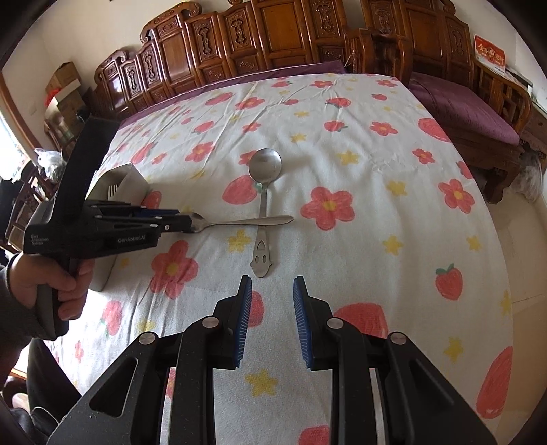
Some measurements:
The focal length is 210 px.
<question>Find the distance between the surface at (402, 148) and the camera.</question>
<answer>In camera coordinates, the surface at (402, 148) has a depth of 23.7 cm.</answer>
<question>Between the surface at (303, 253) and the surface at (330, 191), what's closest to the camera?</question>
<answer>Between the surface at (303, 253) and the surface at (330, 191), the lens is nearest to the surface at (303, 253).</answer>
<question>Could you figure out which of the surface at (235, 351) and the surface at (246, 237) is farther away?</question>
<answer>As for the surface at (235, 351) and the surface at (246, 237), the farther away is the surface at (246, 237).</answer>
